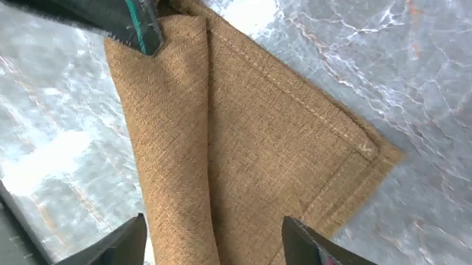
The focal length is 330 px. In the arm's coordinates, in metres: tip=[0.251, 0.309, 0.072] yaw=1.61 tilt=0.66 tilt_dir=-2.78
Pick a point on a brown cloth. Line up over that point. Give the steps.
Brown cloth: at (242, 147)
Going straight down, the gripper lands at: (238, 189)
Offset right in the picture ≈ 0.002 m
Offset up in the picture ≈ 0.027 m
Picture right, in the arm's axes = (cos(yaw), sin(yaw)) = (cos(1.61), sin(1.61)) = (-0.039, 0.999)
Picture up, in the arm's axes = (-sin(yaw), cos(yaw)) = (-0.999, -0.039)
Move = offset right · picture right + offset up · picture up = 0.002 · (-0.039, 0.999) + 0.027 · (-0.999, -0.039) = (-0.027, 0.001) m
Goal = tip + move = (0.251, 0.309) + (-0.027, 0.001) = (0.224, 0.310) m
Distance to move = √((-0.027)² + 0.001²) = 0.027 m
Lined up before moving (within 0.02 m)? 0.027 ≥ 0.02, so no
